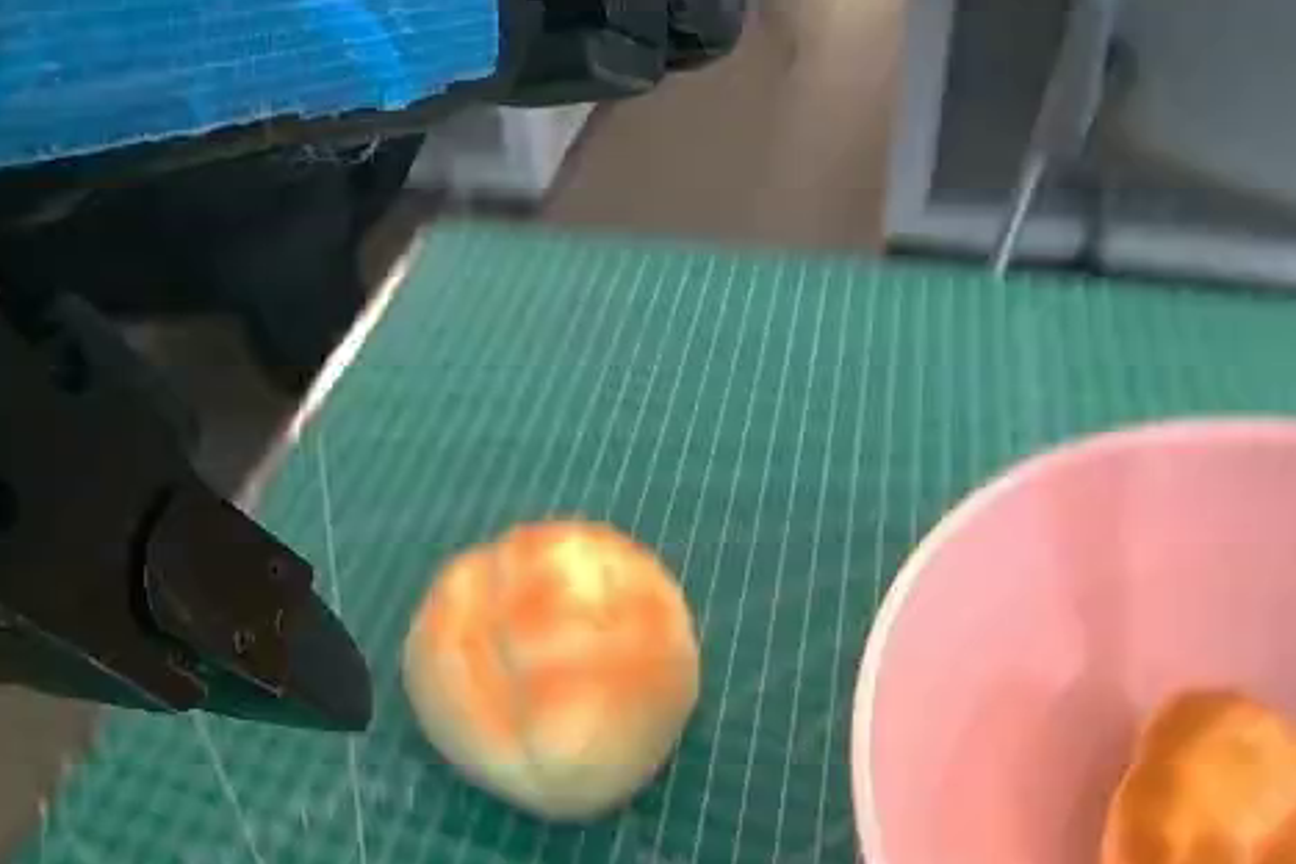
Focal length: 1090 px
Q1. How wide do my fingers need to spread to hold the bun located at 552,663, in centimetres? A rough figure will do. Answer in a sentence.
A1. A grasp on the bun located at 552,663 requires a jaw opening of about 7 centimetres.

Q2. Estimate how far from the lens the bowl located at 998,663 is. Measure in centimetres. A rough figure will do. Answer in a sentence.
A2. The bowl located at 998,663 is at a depth of 24 centimetres.

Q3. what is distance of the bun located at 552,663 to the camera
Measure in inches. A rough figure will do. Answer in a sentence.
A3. In camera coordinates, the bun located at 552,663 has a depth of 11 inches.

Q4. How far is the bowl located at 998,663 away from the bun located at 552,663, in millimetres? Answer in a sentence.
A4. distance from the bowl located at 998,663 to the bun located at 552,663 is roughly 103 millimetres

